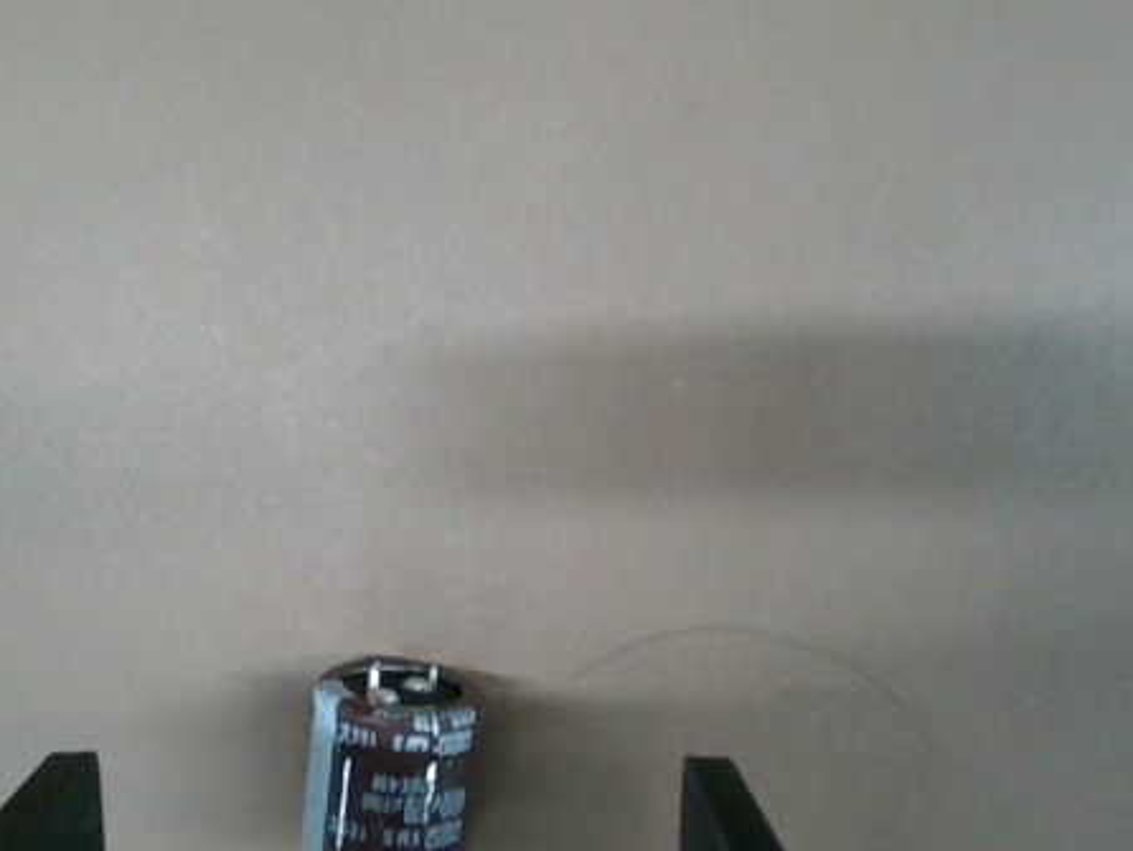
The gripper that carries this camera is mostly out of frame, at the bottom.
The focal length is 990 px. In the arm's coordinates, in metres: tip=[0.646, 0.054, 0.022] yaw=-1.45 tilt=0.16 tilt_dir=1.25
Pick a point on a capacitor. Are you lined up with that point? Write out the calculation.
Capacitor: pixel (387, 834)
Where the gripper would land: (390, 809)
Gap right in the image ~ 0.001 m
Gap up in the image ~ -0.003 m
Image right, in the arm's axes = (cos(yaw), sin(yaw)) = (cos(-1.45), sin(-1.45)) = (0.121, -0.993)
Image up, in the arm's axes = (-sin(yaw), cos(yaw)) = (0.993, 0.121)
Move = gap right * image right + gap up * image up = 0.001 * (0.121, -0.993) + (-0.003) * (0.993, 0.121) = (-0.003, -0.001) m
Goal = tip + move = (0.646, 0.054) + (-0.003, -0.001) = (0.643, 0.053) m
Length of the move = sqrt((-0.003)**2 + (-0.001)**2) = 0.003 m
Lined up (within 0.02 m)? 0.003 < 0.02, so yes
